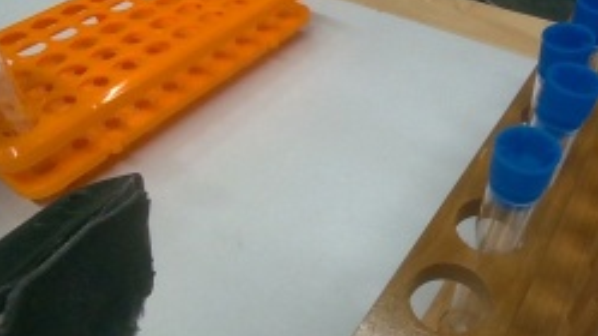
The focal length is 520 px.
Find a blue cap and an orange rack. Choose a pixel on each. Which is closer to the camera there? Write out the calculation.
Blue cap: at (524, 150), depth ≈ 13.3 cm
Orange rack: at (147, 42), depth ≈ 32.4 cm
Compare the depths: 13.3 < 32.4
Closer: blue cap
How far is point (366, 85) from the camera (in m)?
0.363
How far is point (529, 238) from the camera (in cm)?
15.8
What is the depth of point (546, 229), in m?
0.161
